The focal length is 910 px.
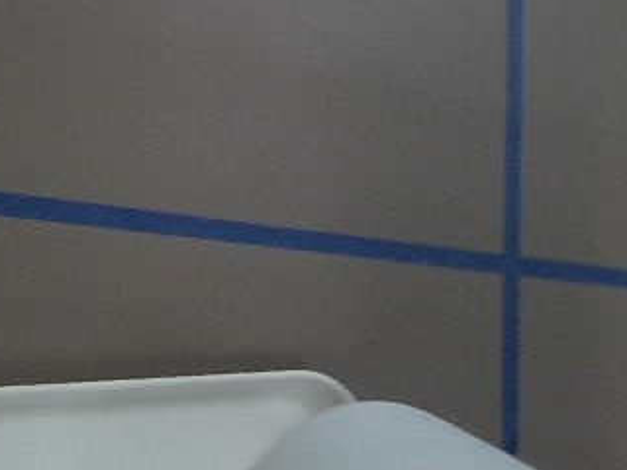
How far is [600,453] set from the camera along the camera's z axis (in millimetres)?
488

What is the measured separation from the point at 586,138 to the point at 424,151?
10.5 cm

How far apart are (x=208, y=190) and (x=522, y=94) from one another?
0.187 m

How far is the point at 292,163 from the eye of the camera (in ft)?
1.389

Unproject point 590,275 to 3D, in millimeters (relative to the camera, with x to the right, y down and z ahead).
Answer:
(142, 20, 498)

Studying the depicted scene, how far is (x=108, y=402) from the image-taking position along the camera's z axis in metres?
0.365

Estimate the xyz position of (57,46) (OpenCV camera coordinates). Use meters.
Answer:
(-0.109, -0.081, 0.376)

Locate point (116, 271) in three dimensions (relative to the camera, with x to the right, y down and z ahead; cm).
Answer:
(-8.2, 1.5, 37.8)

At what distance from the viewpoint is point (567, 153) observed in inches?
19.72

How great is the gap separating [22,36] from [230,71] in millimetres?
96

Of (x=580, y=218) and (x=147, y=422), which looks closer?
(x=147, y=422)

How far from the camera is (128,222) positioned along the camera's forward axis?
38.3 centimetres

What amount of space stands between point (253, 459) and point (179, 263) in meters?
0.088

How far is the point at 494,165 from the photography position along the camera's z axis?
47.8 centimetres

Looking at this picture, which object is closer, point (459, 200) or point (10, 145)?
point (10, 145)

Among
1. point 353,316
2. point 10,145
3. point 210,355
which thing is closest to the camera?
point 10,145

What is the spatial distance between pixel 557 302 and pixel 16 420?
278mm

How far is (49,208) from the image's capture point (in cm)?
36.7

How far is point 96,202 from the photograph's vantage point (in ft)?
1.237

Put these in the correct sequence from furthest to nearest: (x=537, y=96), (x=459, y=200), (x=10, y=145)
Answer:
(x=537, y=96) → (x=459, y=200) → (x=10, y=145)

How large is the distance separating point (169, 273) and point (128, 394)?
0.178 feet

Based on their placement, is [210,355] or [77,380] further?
[210,355]

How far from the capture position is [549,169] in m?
0.494
